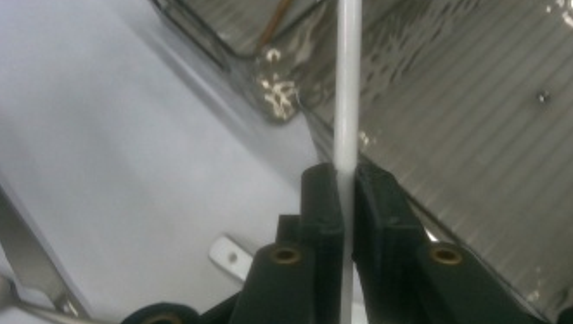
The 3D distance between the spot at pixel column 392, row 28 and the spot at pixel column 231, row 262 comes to 160 mm.
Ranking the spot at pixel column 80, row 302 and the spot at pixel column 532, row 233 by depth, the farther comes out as the spot at pixel column 80, row 302.
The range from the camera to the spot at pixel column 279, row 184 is 240 mm.
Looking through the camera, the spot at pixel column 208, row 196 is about 246 mm away.
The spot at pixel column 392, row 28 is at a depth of 198 mm.
